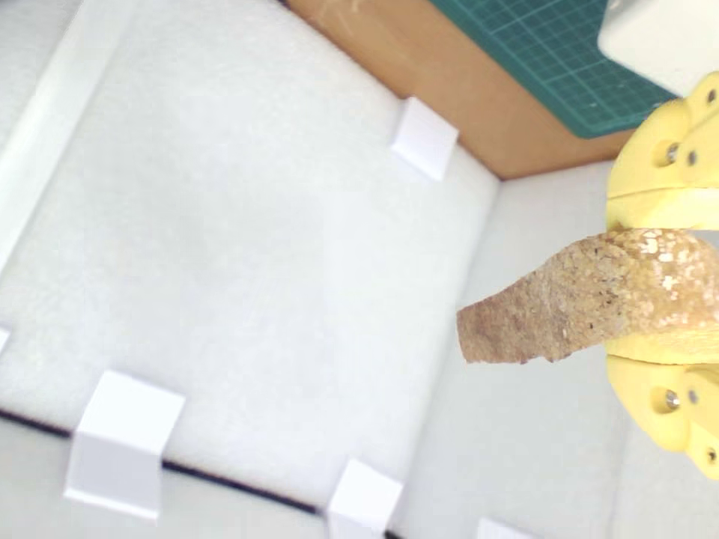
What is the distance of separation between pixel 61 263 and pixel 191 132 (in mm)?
172

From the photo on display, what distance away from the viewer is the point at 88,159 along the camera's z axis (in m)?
0.476

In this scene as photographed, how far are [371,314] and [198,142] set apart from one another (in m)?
0.261

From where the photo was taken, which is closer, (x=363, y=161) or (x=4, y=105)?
(x=4, y=105)

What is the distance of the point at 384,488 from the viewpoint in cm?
65.8

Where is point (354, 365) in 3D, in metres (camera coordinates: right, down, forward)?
(-0.005, 0.109, 0.626)

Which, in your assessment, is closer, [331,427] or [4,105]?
[4,105]

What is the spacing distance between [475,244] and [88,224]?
45.3cm

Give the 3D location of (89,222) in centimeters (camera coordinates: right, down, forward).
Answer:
(-24.0, -4.2, 47.8)

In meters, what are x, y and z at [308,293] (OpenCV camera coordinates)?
(-0.054, 0.025, 0.591)

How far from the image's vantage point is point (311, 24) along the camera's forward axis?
0.594 metres

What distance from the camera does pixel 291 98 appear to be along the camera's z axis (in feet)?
1.908

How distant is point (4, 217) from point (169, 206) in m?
0.137

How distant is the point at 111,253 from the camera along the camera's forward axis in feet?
1.614

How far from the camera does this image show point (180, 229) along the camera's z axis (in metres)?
0.523

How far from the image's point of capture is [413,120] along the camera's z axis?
65.6cm

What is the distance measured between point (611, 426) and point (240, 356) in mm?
355

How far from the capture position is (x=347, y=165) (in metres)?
0.616

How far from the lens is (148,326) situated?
51.4 cm

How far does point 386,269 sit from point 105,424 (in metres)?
0.336
